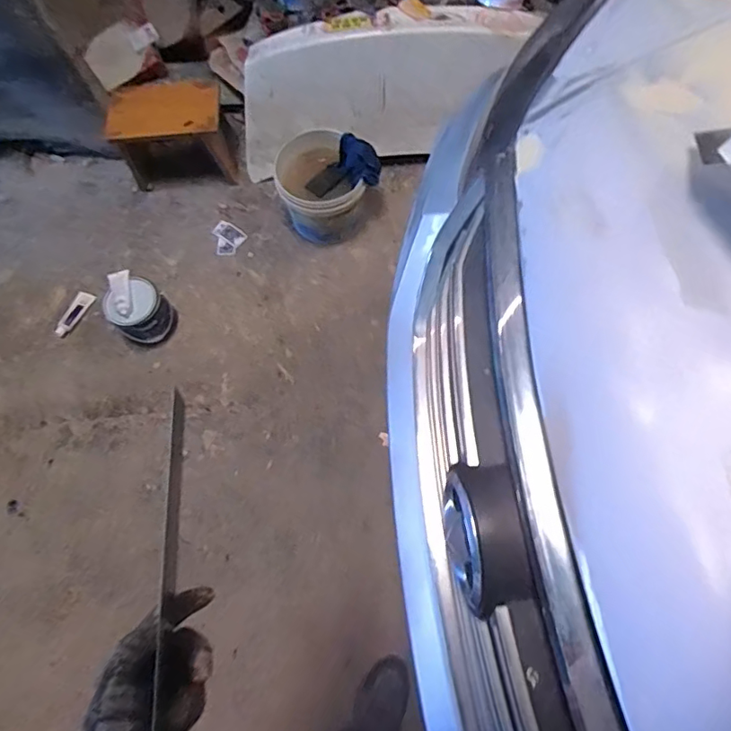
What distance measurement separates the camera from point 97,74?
1.45 metres

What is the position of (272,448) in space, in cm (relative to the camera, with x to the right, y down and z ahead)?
(-24.2, 21.6, 142.0)

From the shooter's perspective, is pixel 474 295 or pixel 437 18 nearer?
pixel 474 295

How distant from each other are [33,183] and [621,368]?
1.64m

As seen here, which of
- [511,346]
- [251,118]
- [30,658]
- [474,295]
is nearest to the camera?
[511,346]

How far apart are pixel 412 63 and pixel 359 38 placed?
0.17 meters

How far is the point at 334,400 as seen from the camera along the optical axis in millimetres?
1508

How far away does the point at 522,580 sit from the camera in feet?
1.75

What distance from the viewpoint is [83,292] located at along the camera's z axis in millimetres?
1468

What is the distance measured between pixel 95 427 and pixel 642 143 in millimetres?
1319

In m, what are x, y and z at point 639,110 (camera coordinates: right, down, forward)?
(0.298, -0.276, 0.566)

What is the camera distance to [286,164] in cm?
152.1

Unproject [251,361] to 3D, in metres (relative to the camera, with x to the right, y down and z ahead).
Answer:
(-0.319, -0.012, 1.517)

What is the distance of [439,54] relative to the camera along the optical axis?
57.98 inches

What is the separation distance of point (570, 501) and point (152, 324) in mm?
1179

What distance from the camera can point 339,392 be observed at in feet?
4.98

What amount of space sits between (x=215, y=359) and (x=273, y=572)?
580 millimetres

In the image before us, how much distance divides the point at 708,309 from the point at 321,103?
1.36 m

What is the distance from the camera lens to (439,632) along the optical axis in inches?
27.63

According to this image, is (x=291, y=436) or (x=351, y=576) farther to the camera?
(x=291, y=436)

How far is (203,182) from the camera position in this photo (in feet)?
5.50

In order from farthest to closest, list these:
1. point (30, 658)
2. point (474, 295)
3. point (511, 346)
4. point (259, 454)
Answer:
point (259, 454), point (30, 658), point (474, 295), point (511, 346)

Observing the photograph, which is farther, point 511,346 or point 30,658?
point 30,658
